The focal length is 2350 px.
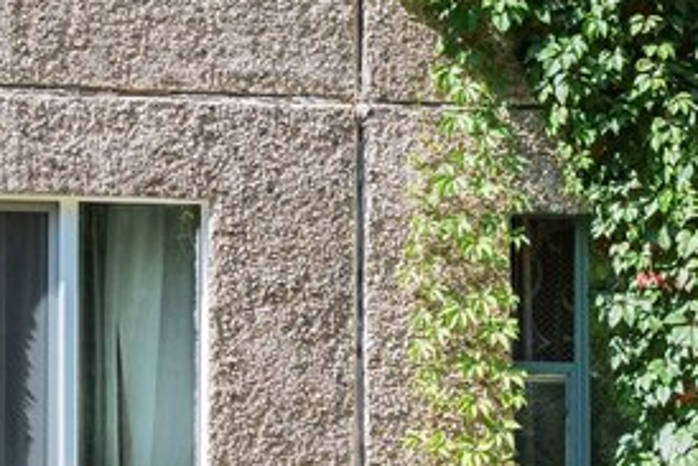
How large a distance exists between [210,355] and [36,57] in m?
1.54

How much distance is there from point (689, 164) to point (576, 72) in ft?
2.14

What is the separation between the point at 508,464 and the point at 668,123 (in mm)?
1687

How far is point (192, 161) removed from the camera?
1058 centimetres

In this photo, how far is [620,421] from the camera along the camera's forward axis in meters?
11.0

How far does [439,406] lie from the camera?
10544 millimetres

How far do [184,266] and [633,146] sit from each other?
2.12 m

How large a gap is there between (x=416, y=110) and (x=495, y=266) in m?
0.81

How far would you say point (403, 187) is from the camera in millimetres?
10723

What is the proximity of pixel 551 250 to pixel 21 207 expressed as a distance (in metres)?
2.49

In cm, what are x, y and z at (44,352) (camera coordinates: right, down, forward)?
(-137, 54, 1059)

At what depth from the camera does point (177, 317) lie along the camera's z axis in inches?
423

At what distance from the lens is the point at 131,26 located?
10.6 m

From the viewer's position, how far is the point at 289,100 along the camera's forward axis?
35.1 ft

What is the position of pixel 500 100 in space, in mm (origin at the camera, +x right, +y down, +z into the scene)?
(696, -607, 10809)

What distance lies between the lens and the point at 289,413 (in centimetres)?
1054

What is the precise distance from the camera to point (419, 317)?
1057cm

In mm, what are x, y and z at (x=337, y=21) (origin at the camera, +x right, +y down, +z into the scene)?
(-52, -968, 10814)
